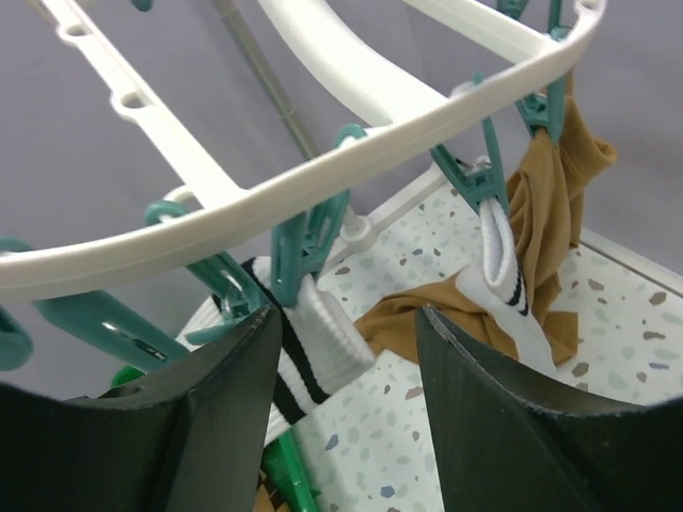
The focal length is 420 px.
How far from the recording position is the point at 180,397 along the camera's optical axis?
67 mm

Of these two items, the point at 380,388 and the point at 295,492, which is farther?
the point at 380,388

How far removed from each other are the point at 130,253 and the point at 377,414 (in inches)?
17.54

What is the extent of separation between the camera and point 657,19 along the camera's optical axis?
0.339 meters

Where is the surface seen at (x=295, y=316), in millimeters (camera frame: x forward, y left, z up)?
(168, 22, -21)

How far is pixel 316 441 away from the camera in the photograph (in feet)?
1.694

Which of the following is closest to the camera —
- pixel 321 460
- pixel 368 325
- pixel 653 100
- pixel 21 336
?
pixel 21 336

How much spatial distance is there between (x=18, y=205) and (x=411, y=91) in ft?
1.705

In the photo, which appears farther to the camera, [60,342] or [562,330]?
[60,342]

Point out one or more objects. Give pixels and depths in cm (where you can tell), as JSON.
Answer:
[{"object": "hanger", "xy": [352, 159]}, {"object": "teal clip", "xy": [302, 240], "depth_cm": 15.0}]

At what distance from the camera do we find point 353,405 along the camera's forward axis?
0.525 metres

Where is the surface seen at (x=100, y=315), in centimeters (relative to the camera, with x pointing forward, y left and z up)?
(13.2, 7.9, -1.7)

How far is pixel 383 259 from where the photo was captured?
65.5cm

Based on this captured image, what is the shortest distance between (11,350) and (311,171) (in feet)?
0.429

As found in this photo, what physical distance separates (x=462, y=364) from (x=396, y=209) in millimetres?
611

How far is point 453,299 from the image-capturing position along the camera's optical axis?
542 mm

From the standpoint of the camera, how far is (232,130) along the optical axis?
21.72 inches

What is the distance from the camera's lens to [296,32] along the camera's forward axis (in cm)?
16.9
